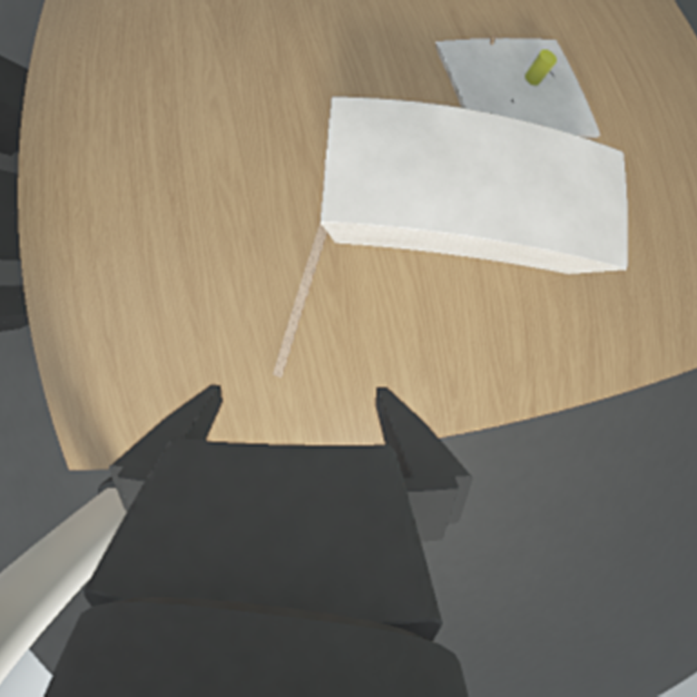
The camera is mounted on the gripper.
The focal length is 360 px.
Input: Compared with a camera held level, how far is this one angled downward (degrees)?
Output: 81 degrees
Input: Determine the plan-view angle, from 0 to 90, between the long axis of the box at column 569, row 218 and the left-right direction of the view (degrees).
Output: 5 degrees
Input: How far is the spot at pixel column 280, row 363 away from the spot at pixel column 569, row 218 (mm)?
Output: 294 mm
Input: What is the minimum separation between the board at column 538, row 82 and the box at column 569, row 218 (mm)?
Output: 17 mm
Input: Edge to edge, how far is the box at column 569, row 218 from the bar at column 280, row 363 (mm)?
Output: 7 mm
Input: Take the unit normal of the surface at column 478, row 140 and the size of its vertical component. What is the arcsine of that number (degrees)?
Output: 90 degrees
